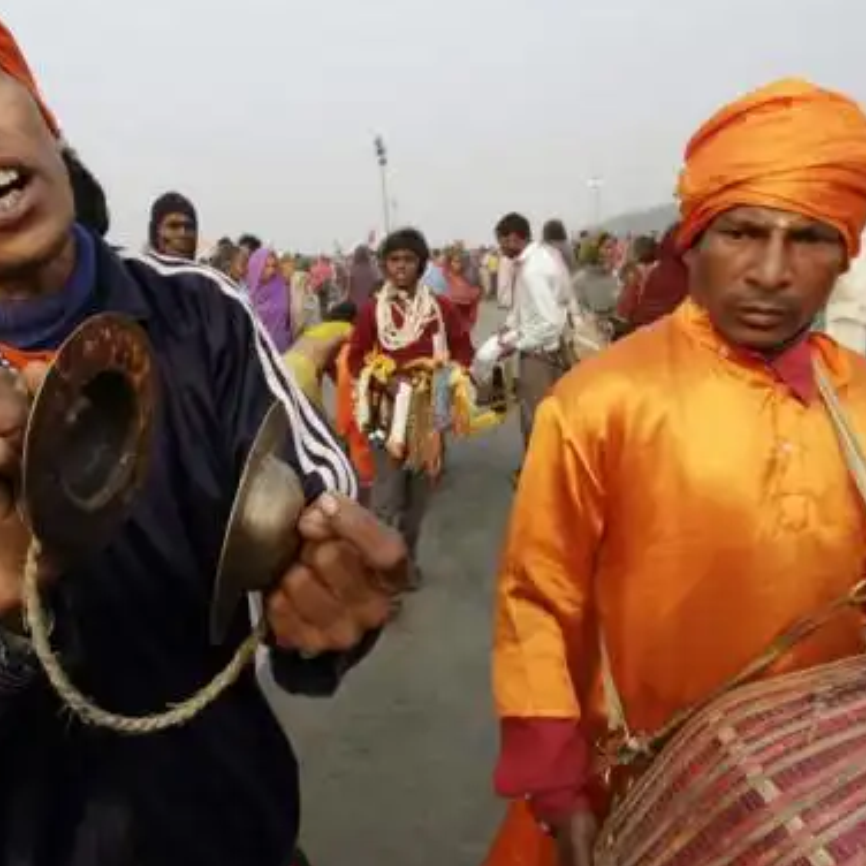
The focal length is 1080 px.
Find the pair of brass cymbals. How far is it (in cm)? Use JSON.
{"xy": [116, 464], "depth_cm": 79.5}
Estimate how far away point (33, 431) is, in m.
0.695
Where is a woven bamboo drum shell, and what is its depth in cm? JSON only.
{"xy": [853, 830], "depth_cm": 97.2}
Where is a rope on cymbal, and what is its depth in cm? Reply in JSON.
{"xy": [109, 715], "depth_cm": 83.2}
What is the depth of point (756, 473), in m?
1.223
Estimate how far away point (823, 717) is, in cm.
102.6
